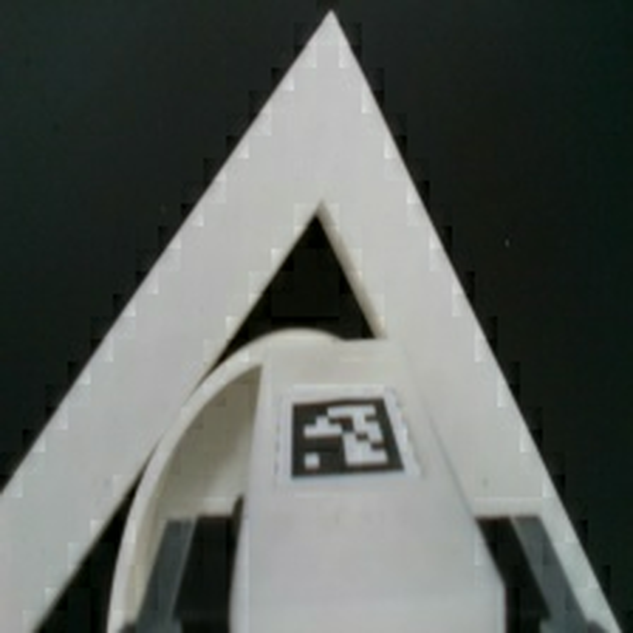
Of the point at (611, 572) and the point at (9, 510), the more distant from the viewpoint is the point at (611, 572).
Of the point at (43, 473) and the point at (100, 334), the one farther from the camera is the point at (100, 334).
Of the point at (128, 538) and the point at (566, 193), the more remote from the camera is the point at (566, 193).
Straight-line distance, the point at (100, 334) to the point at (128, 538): 5 cm.
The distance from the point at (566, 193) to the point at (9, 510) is 18 cm.
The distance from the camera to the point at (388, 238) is 12 cm.
